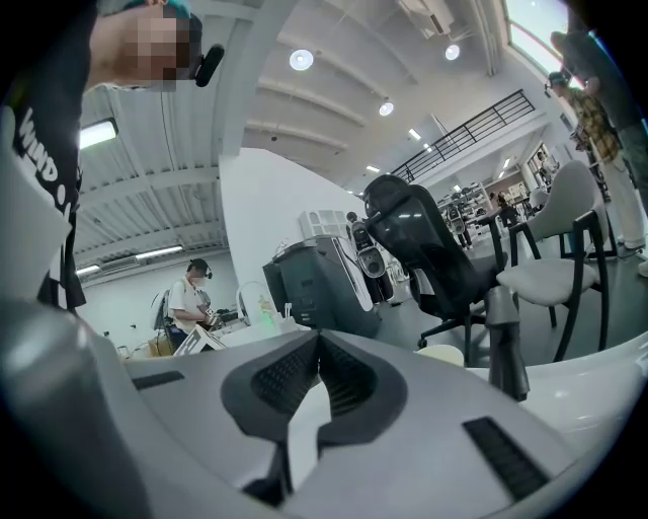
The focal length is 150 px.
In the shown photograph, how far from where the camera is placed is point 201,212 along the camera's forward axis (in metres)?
2.602

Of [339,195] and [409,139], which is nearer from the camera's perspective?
[339,195]

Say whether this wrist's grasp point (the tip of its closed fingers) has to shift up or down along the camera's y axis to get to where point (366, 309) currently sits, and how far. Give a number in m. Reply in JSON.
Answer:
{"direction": "down", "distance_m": 0.443}

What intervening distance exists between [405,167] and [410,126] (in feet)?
5.520

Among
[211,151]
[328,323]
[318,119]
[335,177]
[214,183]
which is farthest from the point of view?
[335,177]

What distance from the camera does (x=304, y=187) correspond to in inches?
123.77

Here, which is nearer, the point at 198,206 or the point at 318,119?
the point at 198,206

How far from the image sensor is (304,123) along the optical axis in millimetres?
4637

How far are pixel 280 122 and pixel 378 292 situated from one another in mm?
6079

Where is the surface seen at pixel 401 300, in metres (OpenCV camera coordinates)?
(1.122, 0.632, 1.995)

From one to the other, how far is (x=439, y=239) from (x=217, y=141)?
2418 mm

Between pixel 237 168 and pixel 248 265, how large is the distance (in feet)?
3.842

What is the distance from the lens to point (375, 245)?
82.14 inches

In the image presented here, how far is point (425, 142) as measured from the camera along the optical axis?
15.454 ft

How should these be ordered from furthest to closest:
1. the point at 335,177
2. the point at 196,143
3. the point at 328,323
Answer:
the point at 335,177 → the point at 196,143 → the point at 328,323

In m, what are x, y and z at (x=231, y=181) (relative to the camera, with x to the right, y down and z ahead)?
(-1.002, -0.816, 1.439)

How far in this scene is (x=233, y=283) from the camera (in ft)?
12.874

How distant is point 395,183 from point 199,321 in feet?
5.911

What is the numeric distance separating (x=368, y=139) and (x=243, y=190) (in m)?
6.590

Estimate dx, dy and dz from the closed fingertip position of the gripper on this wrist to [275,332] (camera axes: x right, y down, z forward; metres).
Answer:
(-0.278, 0.415, 0.748)

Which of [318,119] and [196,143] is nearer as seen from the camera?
[196,143]

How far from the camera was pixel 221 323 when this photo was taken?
4.387 feet

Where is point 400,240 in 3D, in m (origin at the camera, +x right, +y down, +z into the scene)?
(0.401, -0.080, 0.737)

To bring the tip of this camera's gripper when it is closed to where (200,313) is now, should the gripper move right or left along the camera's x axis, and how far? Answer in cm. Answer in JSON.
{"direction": "left", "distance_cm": 111.5}

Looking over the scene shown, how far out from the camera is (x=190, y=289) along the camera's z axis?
3.982 ft

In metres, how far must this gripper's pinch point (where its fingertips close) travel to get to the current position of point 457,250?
0.744

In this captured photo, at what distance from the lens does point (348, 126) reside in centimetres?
528.2
